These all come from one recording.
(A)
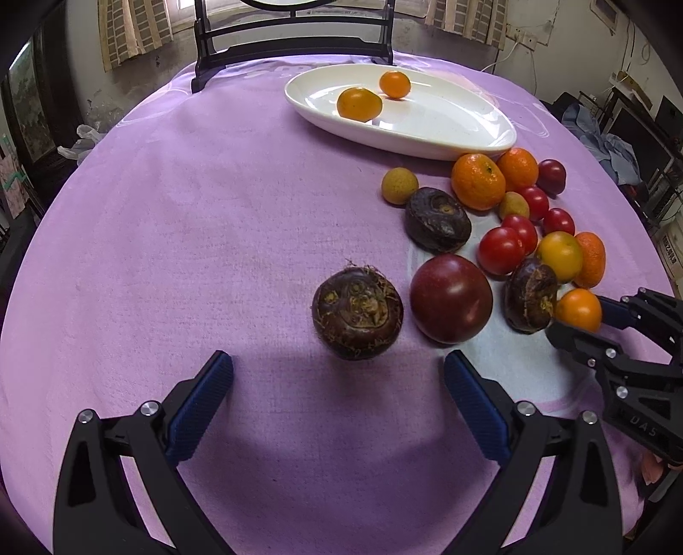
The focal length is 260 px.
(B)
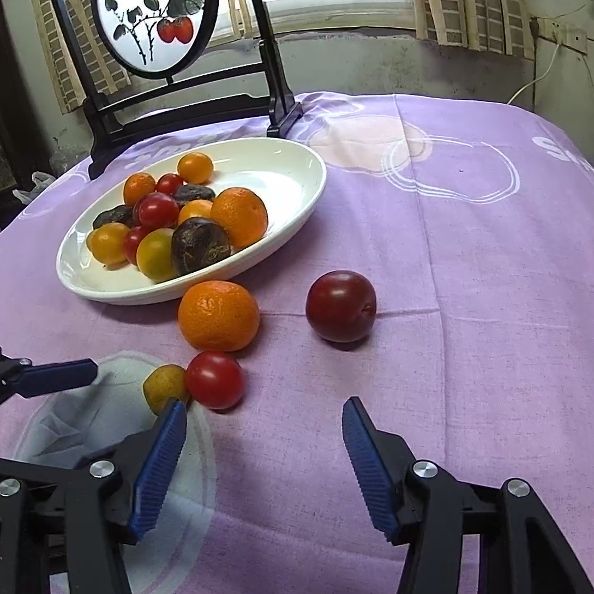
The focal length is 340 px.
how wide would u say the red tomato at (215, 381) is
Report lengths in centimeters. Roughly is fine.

About 3 centimetres.

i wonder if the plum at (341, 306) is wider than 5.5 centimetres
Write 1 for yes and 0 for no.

0

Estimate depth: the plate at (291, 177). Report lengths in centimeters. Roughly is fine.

About 30 centimetres.

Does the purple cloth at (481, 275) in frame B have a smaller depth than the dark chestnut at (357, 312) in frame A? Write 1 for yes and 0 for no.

0

